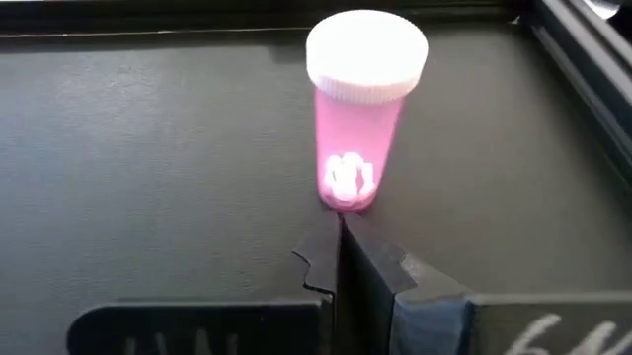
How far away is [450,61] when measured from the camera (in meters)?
0.160

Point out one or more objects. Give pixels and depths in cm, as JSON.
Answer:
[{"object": "pink bottle", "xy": [360, 108], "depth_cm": 7.1}, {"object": "black mat", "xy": [148, 148], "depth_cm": 13.4}]

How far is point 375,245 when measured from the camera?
0.080 metres

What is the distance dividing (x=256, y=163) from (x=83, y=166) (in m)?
0.071

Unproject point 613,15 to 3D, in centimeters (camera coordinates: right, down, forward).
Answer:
(14.1, -7.6, 15.0)

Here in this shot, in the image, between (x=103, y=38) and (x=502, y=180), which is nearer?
(x=502, y=180)

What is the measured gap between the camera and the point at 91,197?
12.1cm

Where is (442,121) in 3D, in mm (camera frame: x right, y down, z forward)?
(55, -24, 138)

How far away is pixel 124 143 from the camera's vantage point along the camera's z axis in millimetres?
136

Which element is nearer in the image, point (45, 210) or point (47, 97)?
point (45, 210)

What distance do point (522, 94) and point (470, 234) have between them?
80 mm

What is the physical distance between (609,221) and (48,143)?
0.724 feet

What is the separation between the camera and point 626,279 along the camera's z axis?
0.099m

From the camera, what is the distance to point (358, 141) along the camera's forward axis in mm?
82

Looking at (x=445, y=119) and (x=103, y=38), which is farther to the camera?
(x=103, y=38)

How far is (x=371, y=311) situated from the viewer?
0.070 metres

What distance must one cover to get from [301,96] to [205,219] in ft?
0.233

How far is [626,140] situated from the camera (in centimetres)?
12.1
